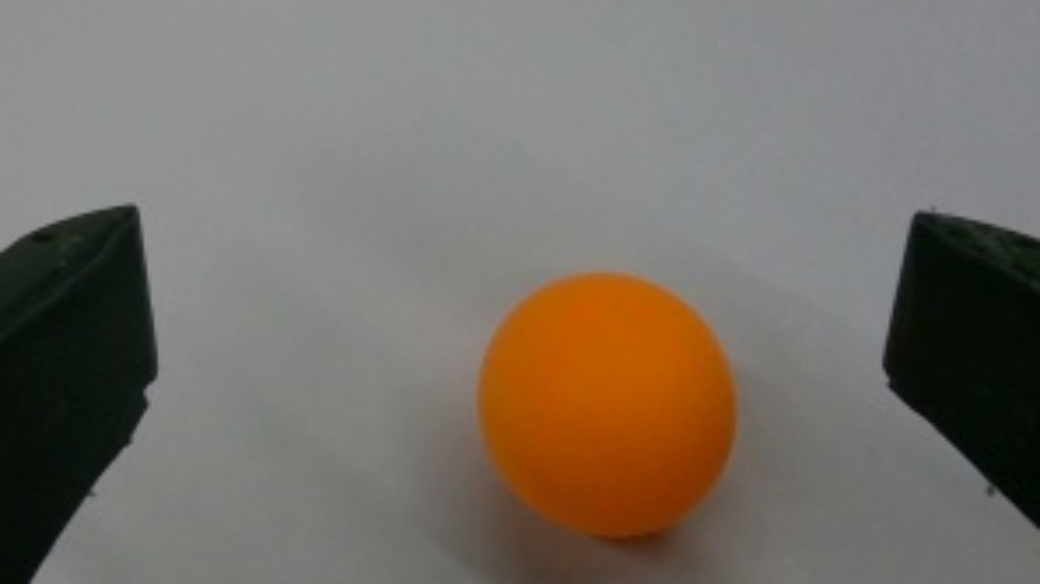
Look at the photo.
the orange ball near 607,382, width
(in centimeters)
roughly 3.7 centimeters
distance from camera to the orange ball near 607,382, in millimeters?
roughly 106 millimeters
